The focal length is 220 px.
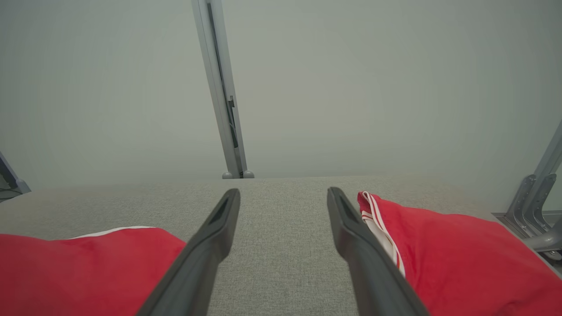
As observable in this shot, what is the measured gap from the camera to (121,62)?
2.090 feet

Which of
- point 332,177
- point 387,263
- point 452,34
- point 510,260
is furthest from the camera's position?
point 452,34

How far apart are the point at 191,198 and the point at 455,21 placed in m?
0.75

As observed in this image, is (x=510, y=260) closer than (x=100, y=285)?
No

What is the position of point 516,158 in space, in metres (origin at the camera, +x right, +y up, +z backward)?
(0.754, 0.054, -0.659)

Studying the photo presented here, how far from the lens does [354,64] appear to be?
1.941 feet

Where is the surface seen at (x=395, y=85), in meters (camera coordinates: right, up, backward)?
(0.323, 0.254, -0.605)

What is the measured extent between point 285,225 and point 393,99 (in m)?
0.53

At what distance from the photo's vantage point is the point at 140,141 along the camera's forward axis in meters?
0.76

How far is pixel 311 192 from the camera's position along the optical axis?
41.3 centimetres

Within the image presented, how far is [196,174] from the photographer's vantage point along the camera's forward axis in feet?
2.67

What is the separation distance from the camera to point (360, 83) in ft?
2.01

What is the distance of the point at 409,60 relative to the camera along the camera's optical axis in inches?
22.46

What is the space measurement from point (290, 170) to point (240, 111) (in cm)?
26.0

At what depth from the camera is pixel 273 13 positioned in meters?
0.55

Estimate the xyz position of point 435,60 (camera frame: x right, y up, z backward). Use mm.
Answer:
(412, 307, -562)

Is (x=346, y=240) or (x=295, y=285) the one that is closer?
(x=346, y=240)

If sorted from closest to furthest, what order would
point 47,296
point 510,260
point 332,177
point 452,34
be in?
point 47,296, point 510,260, point 332,177, point 452,34

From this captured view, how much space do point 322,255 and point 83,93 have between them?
35.44 inches

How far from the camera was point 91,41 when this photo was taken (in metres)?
0.61

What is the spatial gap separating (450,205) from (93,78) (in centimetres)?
99.9

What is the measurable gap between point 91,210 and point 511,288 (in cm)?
62.0

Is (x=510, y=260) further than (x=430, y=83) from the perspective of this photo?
No
